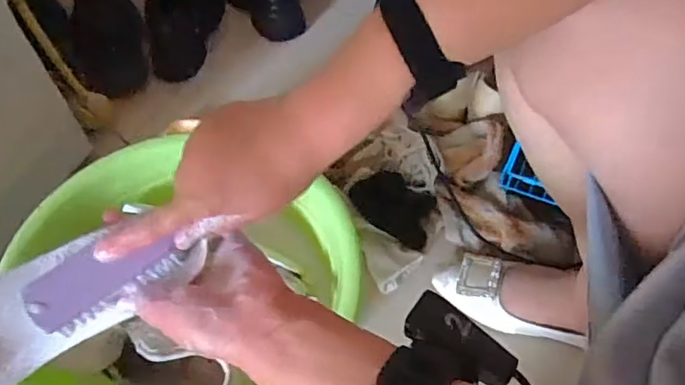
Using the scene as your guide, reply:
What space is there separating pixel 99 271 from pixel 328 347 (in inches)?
6.33

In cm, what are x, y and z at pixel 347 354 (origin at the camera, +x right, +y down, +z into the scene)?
(0.3, 9.2, 31.8)

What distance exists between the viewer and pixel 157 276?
1.257 ft

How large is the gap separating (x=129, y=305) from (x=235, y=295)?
8.6 cm

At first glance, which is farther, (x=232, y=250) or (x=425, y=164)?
(x=425, y=164)

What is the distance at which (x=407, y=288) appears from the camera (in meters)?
0.679

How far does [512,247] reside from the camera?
2.257 feet

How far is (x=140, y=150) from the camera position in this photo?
634 mm

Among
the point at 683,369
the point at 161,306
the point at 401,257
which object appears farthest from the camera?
the point at 401,257

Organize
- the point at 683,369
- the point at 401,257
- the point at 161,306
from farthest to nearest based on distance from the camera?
the point at 401,257 > the point at 161,306 > the point at 683,369

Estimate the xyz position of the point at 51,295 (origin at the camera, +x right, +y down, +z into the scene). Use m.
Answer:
(-0.188, 0.067, 0.358)

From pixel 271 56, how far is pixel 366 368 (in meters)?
0.739

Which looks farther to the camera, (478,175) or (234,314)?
(478,175)

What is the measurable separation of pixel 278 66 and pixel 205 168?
2.078 feet

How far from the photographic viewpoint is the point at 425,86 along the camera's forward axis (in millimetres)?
343

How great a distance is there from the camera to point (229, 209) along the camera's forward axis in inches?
14.01

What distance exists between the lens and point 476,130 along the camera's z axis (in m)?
0.762

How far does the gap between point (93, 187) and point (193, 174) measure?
32.0 centimetres

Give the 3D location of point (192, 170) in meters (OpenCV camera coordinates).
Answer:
(-0.098, -0.014, 0.361)

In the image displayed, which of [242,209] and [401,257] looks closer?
[242,209]

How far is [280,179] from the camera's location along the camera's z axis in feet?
1.172

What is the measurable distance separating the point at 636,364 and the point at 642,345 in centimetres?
1.2

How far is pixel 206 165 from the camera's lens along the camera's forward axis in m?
0.353
